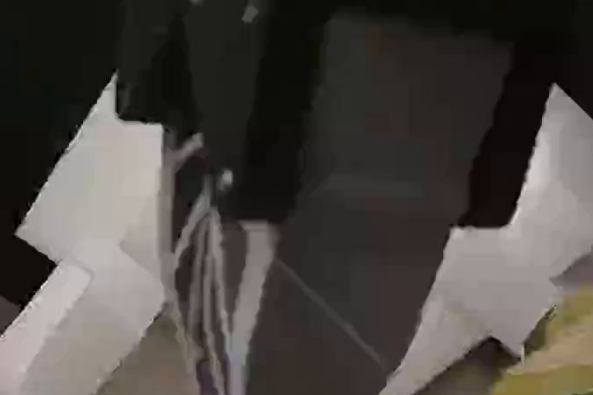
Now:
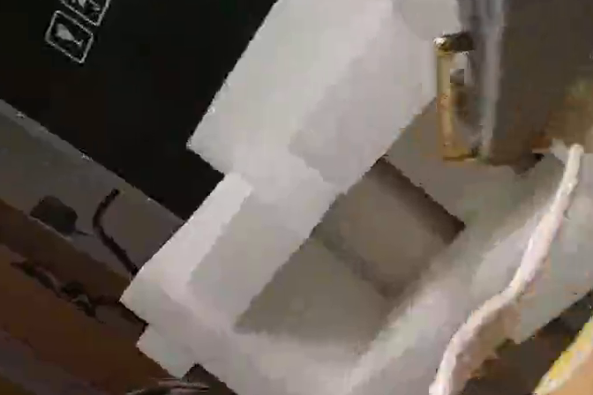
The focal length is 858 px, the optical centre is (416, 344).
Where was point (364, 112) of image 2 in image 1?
hidden
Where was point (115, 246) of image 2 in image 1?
out of view
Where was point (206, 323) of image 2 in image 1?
out of view
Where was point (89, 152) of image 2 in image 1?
out of view
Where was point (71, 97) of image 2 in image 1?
out of view
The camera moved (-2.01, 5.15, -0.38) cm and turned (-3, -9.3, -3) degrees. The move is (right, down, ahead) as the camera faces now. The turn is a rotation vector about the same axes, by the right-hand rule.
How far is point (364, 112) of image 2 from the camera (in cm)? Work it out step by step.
Same point in image 1: hidden, so can't triangulate
Depth ≈ 86.4 cm
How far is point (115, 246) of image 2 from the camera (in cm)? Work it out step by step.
Same point in image 1: out of view, so can't triangulate
Depth ≈ 271.4 cm
